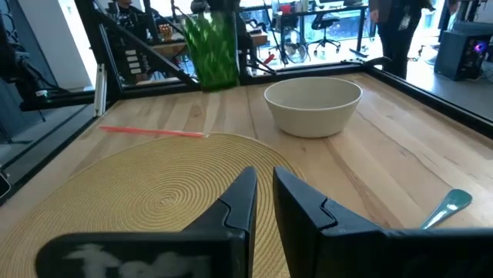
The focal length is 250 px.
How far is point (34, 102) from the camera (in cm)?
72.1
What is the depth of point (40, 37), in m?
3.369
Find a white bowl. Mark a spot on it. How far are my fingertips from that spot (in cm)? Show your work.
Where the fingertips would meet: pixel (269, 180), depth ≈ 10.9 cm
White bowl: pixel (312, 103), depth ≈ 51.3 cm
Forward = object depth - fingertip depth = 51.3 - 10.9 = 40.4 cm
Right of the fingertips ≈ 12.6 cm
Down from the fingertips ≈ -8.8 cm
Straight-line distance = √(forward² + right² + down²) = √(40.4² + 12.6² + (-8.8)²) = 43.2 cm
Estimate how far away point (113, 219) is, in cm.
30.3
